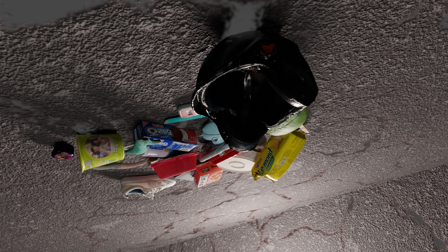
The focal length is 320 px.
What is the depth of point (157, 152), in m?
1.026
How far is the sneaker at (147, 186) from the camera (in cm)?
136.0
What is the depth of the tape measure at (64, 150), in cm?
96.8
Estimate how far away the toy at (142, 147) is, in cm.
93.3
